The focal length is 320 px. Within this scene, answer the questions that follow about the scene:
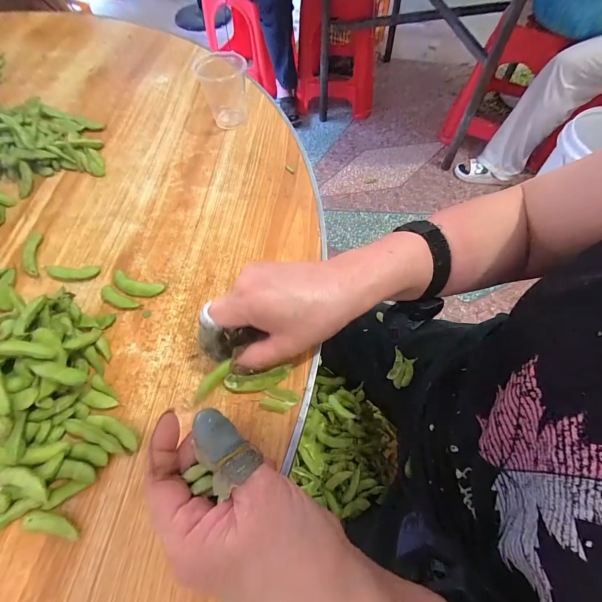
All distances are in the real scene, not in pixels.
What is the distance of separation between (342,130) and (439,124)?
0.49 metres

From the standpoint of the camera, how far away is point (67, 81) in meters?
0.47

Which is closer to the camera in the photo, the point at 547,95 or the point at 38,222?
the point at 38,222

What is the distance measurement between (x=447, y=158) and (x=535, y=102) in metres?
0.32

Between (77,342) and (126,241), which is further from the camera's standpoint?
(126,241)

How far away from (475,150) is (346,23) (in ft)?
2.35

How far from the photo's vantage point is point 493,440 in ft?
0.78

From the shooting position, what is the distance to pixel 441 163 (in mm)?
1389

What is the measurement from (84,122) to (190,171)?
0.573 feet

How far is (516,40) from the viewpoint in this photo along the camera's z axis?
1.05 metres

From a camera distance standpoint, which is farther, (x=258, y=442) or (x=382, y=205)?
(x=382, y=205)

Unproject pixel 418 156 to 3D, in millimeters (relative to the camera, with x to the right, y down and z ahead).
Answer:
(521, -643, 1409)

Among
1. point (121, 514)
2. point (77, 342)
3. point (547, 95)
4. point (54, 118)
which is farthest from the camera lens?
point (547, 95)

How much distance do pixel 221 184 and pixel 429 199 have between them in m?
1.13

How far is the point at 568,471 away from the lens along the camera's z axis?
180 mm

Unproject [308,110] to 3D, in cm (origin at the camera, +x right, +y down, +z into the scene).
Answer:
(3.8, -93.1, 154.5)

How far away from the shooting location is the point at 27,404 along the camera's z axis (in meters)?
0.23

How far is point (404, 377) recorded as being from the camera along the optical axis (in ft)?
1.50

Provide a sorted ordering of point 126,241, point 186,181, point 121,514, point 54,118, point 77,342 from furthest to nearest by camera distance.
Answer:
point 54,118 > point 186,181 > point 126,241 > point 77,342 > point 121,514

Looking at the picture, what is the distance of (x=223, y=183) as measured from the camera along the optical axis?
14.93 inches

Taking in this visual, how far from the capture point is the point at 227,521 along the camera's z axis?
16.2cm

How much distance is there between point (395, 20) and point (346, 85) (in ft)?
0.93

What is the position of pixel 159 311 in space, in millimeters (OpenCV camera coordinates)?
(-135, 10, 301)
